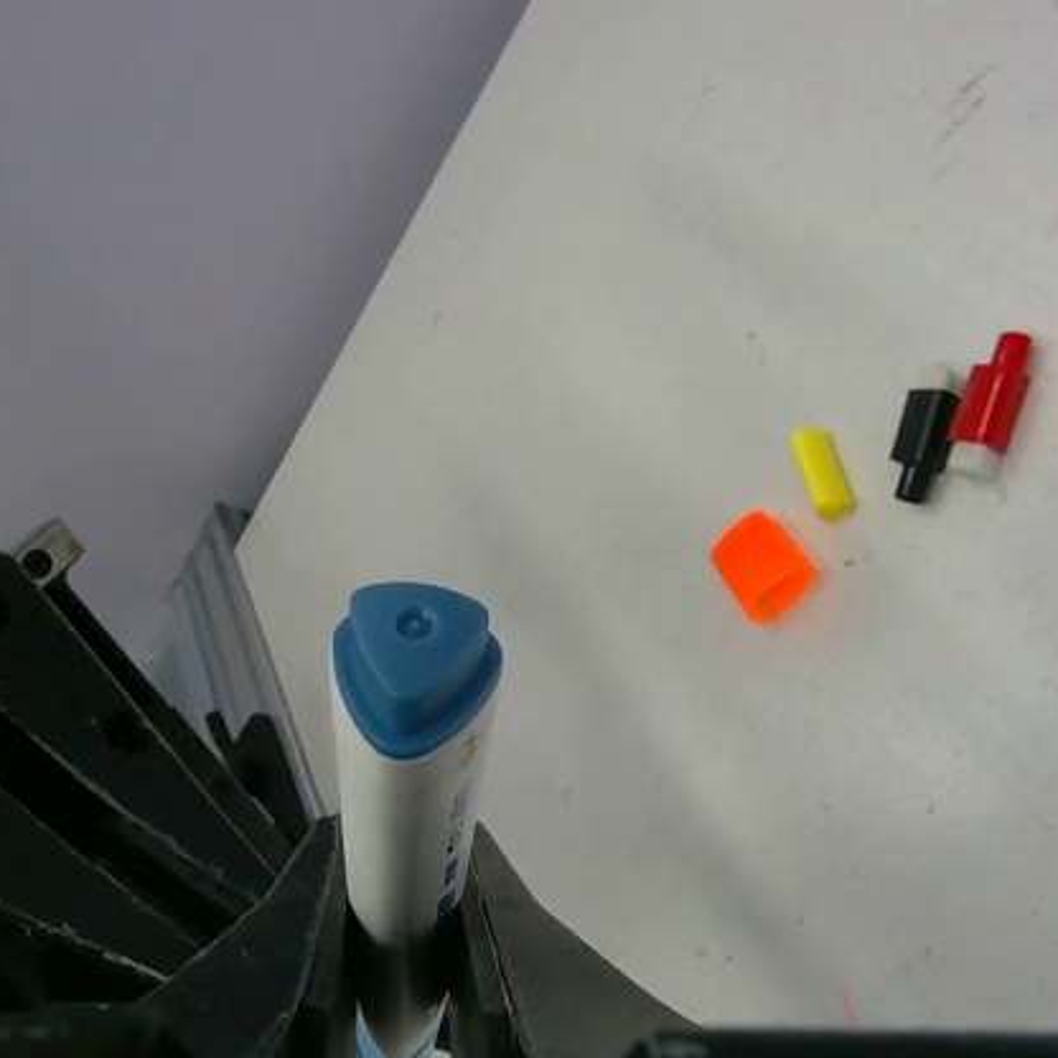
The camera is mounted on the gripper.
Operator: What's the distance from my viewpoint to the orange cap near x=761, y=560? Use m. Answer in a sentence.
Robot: The orange cap near x=761, y=560 lies at roughly 0.333 m from the camera.
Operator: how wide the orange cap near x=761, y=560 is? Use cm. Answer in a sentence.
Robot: The span of the orange cap near x=761, y=560 from edge to edge is 3.3 cm.
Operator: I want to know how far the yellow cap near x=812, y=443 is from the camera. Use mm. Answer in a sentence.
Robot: The estimated depth of the yellow cap near x=812, y=443 from the camera is 331 mm.
